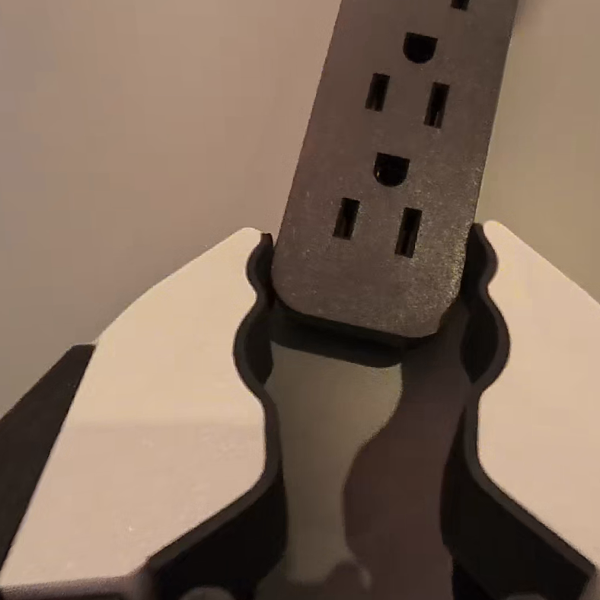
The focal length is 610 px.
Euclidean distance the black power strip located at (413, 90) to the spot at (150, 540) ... 10.0 cm.
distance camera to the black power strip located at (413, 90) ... 12.7 cm.
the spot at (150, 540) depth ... 6.9 cm.
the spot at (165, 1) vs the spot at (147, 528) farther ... The spot at (165, 1).
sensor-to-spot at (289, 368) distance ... 14.3 cm.
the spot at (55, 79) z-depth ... 16.2 cm.
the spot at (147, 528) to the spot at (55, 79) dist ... 13.0 cm.
